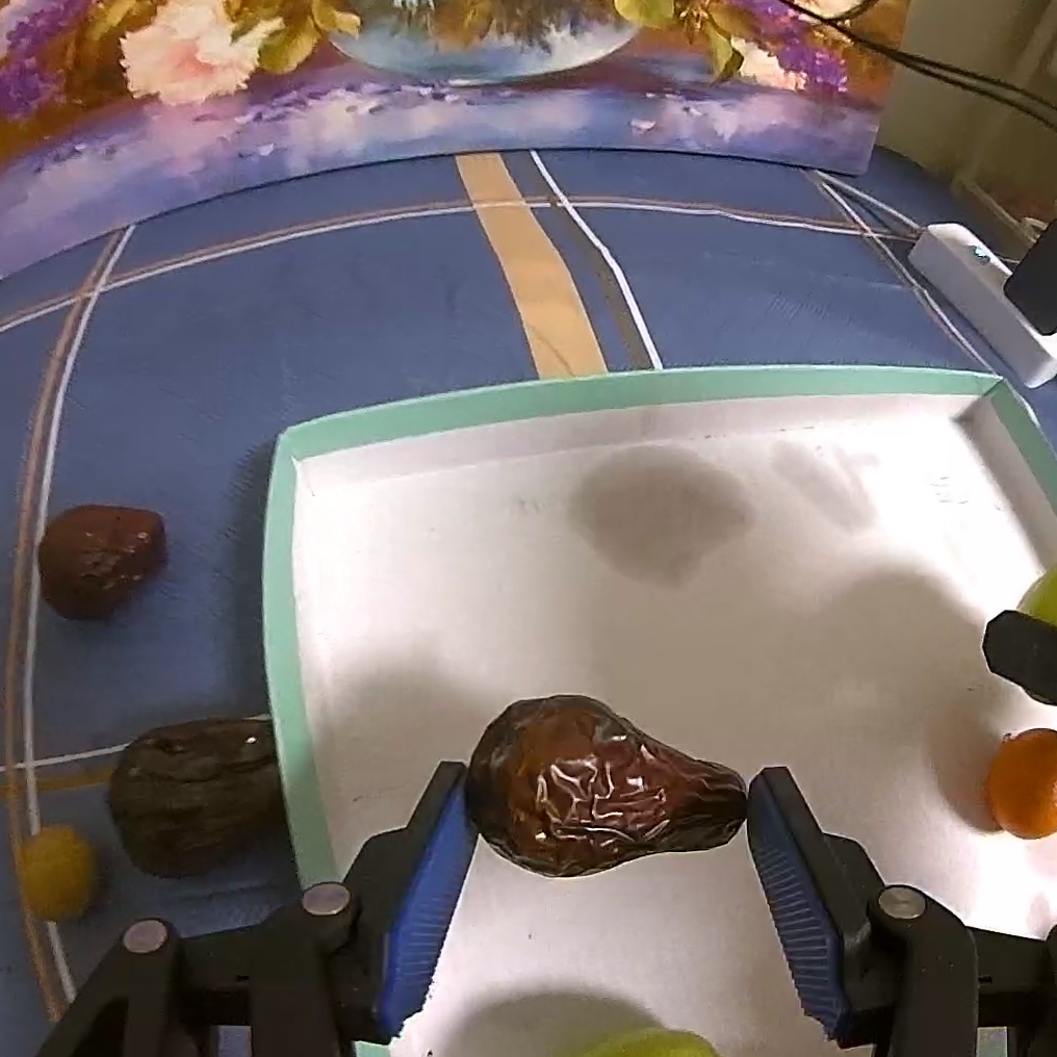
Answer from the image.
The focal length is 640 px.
Q1. Is the x-value of the mandarin @ (x=1033, y=782) larger than that of the wrinkled dark brown avocado in the image?
A1. yes

Q2. If the wrist turned the camera toward the mandarin @ (x=1033, y=782), would it be turning left or right?
A2. right

